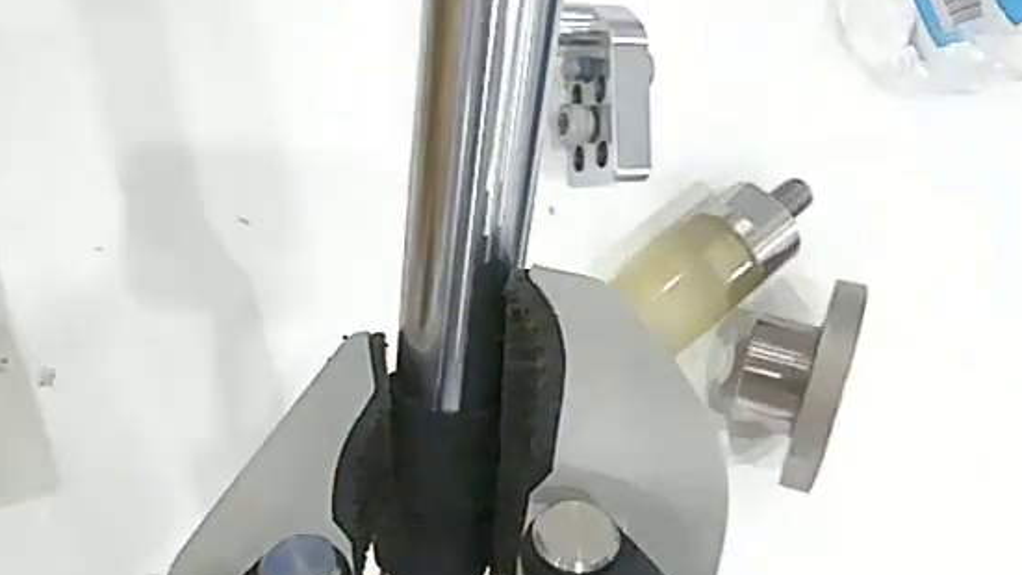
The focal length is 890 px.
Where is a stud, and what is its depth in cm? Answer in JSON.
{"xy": [779, 377], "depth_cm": 22.9}
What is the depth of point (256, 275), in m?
0.21
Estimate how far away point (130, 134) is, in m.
0.20
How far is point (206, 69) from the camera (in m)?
0.20
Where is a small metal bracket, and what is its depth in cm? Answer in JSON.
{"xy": [598, 97], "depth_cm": 21.9}
